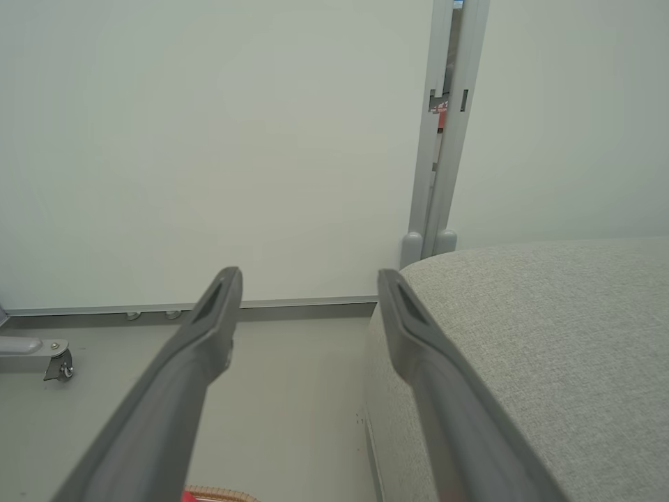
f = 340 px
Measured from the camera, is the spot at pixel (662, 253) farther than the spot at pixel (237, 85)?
no
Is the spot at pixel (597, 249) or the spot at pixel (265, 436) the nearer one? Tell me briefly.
It's the spot at pixel (597, 249).
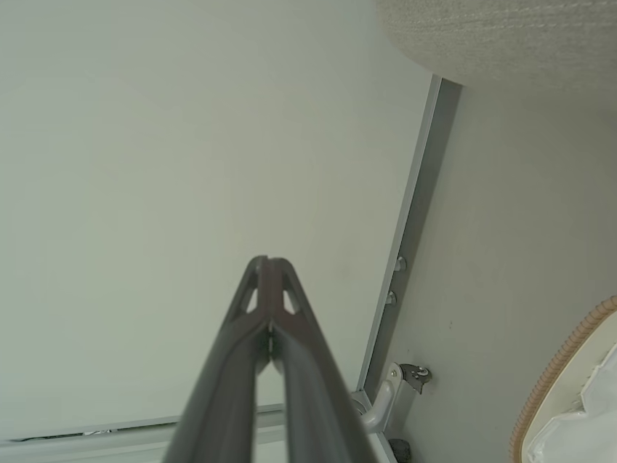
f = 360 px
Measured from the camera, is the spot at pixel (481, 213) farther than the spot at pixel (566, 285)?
yes
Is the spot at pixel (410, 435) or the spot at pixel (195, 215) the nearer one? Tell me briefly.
It's the spot at pixel (195, 215).
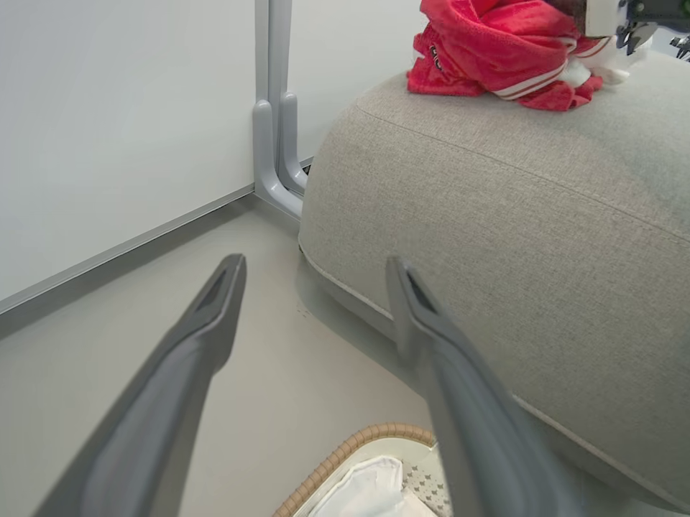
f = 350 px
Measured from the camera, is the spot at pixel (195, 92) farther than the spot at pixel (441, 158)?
yes
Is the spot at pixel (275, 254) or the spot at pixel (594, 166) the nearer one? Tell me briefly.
It's the spot at pixel (594, 166).
